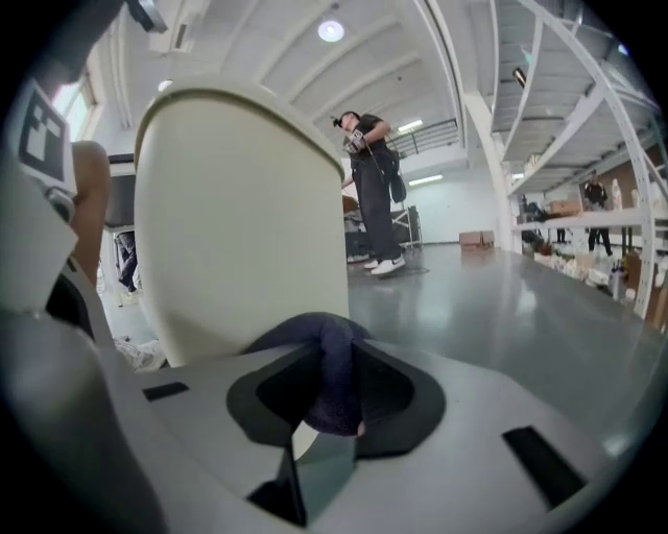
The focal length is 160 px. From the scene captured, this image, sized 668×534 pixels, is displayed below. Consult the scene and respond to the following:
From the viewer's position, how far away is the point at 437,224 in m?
4.720

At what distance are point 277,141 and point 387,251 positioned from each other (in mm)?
1402

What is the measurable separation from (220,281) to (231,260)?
0.016m

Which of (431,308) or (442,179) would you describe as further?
(442,179)

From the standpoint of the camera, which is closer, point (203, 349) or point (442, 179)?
point (203, 349)

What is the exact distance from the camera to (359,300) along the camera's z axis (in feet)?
2.345

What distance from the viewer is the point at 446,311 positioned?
0.470 metres

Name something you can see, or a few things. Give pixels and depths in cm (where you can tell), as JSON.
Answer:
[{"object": "standing person", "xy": [371, 189]}, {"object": "cloth", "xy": [331, 367], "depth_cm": 9.1}]

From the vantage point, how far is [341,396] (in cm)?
8.9

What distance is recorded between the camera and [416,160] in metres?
3.899

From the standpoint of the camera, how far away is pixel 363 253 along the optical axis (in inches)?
96.39

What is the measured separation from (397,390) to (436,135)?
6.050 m

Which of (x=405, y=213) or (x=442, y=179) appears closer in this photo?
(x=405, y=213)

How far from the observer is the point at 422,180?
4601 millimetres

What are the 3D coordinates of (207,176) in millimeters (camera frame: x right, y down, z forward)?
(-83, -55, 78)

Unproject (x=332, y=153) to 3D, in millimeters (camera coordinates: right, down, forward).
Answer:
(-4, -141, 183)

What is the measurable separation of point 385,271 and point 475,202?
4.924 metres

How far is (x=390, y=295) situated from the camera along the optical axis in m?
0.729
